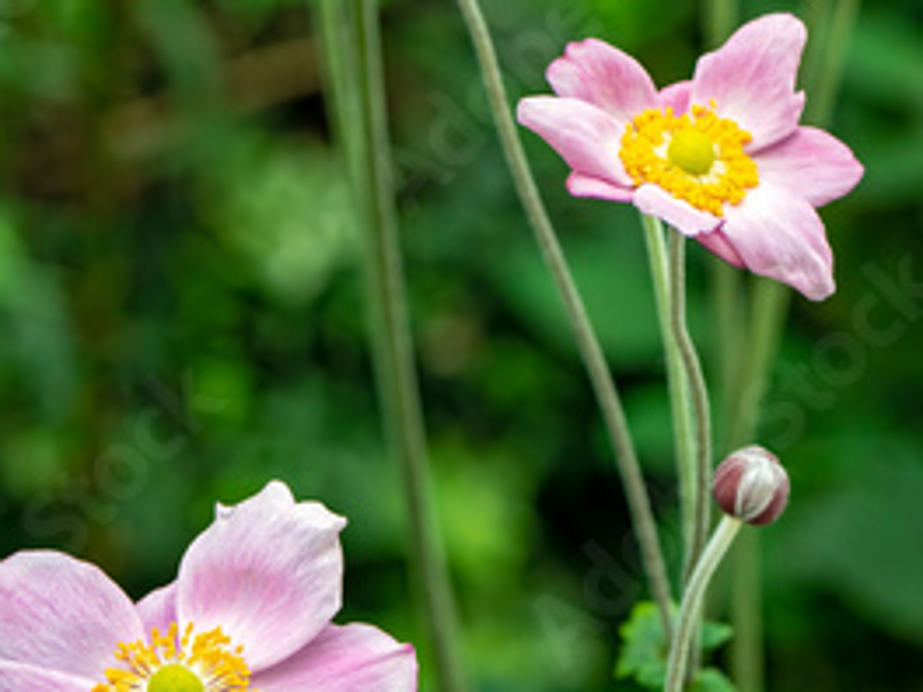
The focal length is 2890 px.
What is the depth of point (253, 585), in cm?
36.3
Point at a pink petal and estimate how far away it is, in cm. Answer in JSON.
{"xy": [263, 574], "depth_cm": 36.2}
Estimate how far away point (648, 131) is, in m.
0.374
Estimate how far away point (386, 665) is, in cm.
35.6
